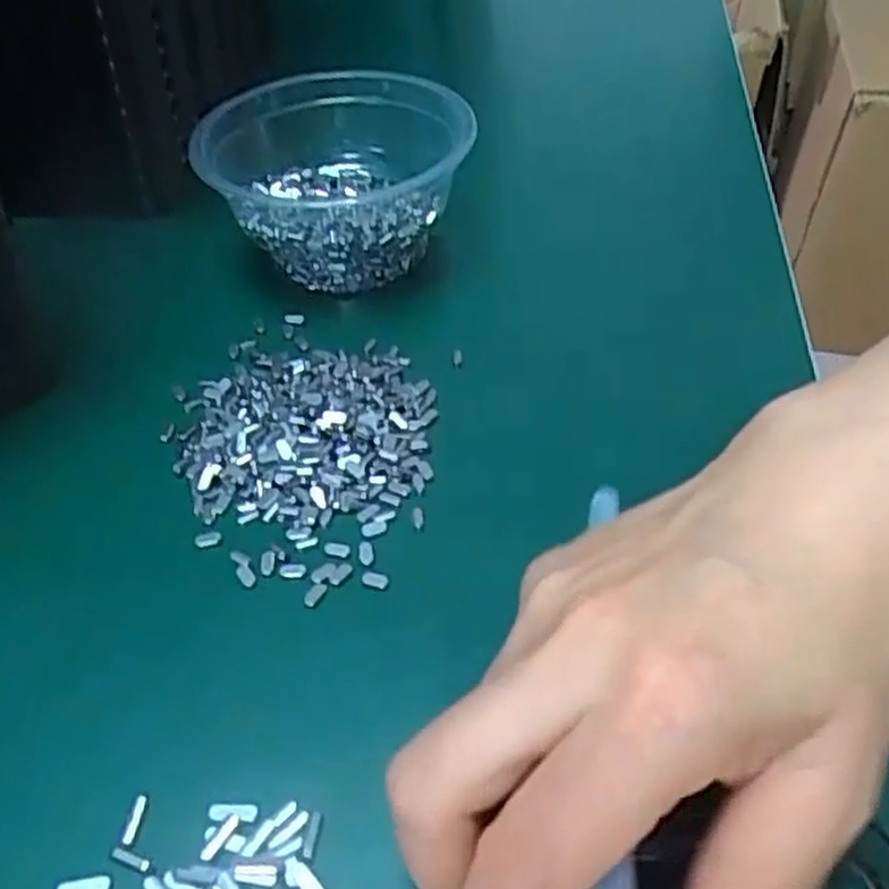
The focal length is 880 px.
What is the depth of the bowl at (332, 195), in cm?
36.9
